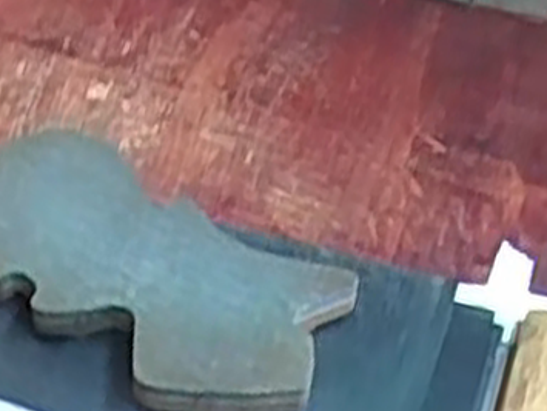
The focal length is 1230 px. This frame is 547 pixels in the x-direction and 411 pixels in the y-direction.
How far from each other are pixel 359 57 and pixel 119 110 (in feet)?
0.522

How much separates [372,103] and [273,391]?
0.251 metres

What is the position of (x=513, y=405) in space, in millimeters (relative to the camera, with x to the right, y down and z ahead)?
(110, 93, 578)

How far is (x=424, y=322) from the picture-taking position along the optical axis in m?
0.625

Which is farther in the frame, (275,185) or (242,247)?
(275,185)

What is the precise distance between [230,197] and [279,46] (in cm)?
14.4

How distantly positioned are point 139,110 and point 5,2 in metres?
0.140

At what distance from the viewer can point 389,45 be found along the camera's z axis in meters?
0.798

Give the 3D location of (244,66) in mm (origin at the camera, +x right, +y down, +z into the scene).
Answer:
(-19, -86, 770)

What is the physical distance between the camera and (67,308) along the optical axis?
573 mm

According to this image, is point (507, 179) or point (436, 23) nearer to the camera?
point (507, 179)

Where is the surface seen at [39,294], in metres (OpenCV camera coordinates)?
(-0.114, 0.043, 0.588)

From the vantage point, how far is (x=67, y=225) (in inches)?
24.19

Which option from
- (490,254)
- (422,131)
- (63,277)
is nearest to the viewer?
(63,277)

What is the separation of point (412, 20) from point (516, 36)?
6.7 cm

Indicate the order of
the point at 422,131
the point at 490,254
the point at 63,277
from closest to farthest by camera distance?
the point at 63,277, the point at 490,254, the point at 422,131

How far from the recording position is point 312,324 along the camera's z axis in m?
0.595

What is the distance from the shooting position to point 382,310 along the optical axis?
0.628 meters

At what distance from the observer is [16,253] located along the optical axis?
60.1 cm

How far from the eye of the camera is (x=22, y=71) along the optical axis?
741 mm

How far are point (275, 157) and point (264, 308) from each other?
5.64 inches

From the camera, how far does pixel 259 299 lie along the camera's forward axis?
592 millimetres

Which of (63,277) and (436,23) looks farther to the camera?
(436,23)
